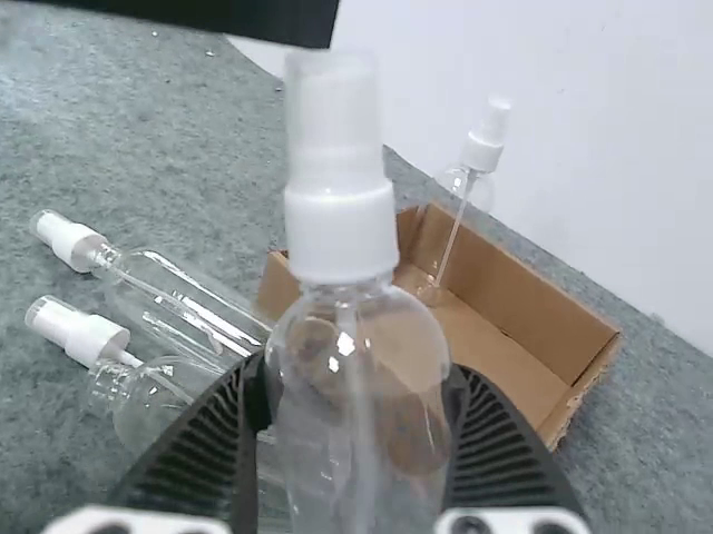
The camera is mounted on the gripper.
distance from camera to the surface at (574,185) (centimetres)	45.6
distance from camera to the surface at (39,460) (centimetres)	20.1
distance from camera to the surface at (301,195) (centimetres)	10.6
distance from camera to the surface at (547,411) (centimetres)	31.7
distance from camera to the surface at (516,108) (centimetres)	46.6
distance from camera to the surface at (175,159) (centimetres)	40.8
